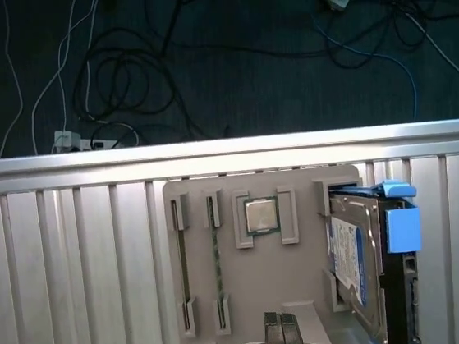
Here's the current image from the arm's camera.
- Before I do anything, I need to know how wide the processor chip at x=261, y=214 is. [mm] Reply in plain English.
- The breadth of the processor chip at x=261, y=214 is about 31 millimetres.
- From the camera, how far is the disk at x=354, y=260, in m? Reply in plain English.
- The disk at x=354, y=260 is at a depth of 0.251 metres.
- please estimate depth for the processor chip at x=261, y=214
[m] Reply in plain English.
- Looking through the camera, the processor chip at x=261, y=214 is about 0.336 metres away.
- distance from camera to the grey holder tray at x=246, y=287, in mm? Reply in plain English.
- The camera sees the grey holder tray at x=246, y=287 at a depth of 349 millimetres.
